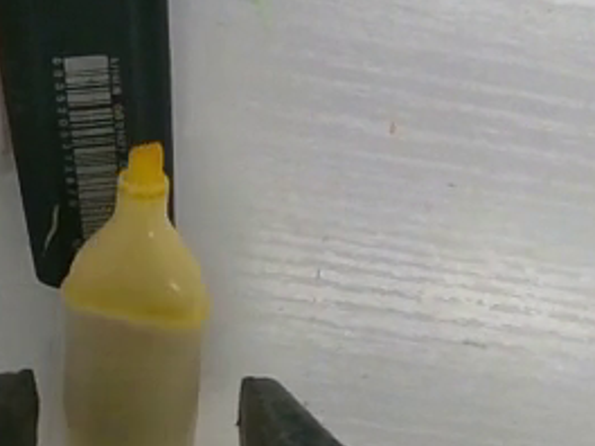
How far back from the lens is the surface at [291, 255] (cm)? Round it.
Answer: 16
Which is nearest the camera out of the surface at [562, 397] and the surface at [48, 354]?
Answer: surface at [48, 354]
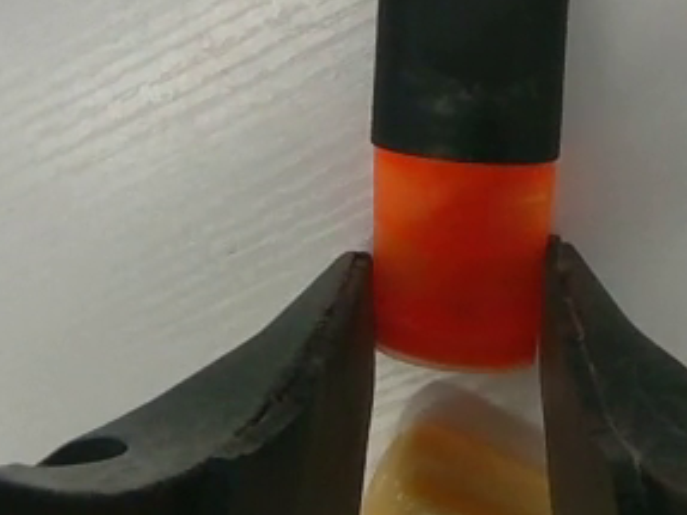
How far back from the lens is the surface at [281, 99] (cm)? Round it.
Answer: 15
Which is nearest the camera out of the surface at [343, 87] and the surface at [147, 329]?
Answer: surface at [343, 87]
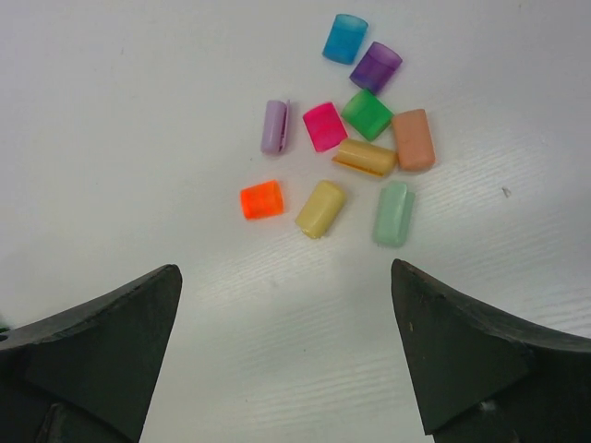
How far back from the lens is the surface at [230, 113] (cm)? Round it.
Answer: 31
Which is nearest the camera out of the surface at [416, 385] and the surface at [415, 171]?
Answer: surface at [416, 385]
